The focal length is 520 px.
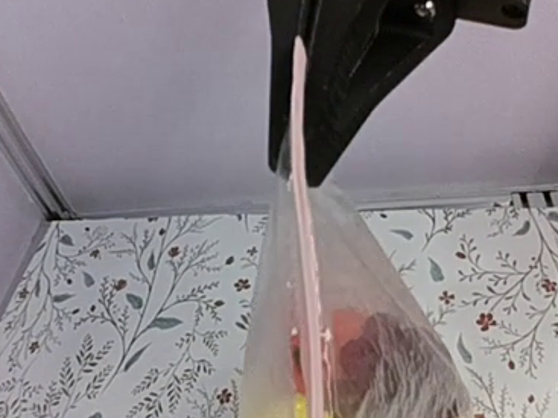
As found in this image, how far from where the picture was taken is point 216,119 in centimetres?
59.7

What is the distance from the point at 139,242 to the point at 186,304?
0.415 ft

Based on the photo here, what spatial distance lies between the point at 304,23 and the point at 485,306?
0.407 meters

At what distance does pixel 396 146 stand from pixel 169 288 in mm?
303

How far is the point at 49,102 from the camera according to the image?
0.611 meters

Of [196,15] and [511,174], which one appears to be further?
[511,174]

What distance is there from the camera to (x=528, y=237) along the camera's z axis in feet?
1.631

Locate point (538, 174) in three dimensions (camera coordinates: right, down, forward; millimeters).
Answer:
(320, -44, 584)

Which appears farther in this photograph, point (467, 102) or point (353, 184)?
point (353, 184)

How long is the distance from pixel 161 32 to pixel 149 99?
0.297 feet

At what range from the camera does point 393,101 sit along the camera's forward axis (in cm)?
54.4

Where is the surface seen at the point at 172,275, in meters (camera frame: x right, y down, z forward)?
(-0.119, 0.074, 0.569)

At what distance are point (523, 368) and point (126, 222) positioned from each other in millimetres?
495

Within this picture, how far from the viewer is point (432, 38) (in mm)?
149

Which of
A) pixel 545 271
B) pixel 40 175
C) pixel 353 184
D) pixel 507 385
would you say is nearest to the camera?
pixel 507 385

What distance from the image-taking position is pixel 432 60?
1.642 feet

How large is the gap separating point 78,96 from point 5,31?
12.5cm

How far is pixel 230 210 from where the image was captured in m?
0.669

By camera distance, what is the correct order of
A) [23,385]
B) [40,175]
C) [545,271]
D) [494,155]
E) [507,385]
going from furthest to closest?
[40,175]
[494,155]
[23,385]
[545,271]
[507,385]

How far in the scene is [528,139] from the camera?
552mm

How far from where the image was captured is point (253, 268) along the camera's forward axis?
1.811 ft

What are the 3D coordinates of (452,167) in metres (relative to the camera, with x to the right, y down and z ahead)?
(0.208, -0.050, 0.598)

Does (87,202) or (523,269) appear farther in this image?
(87,202)
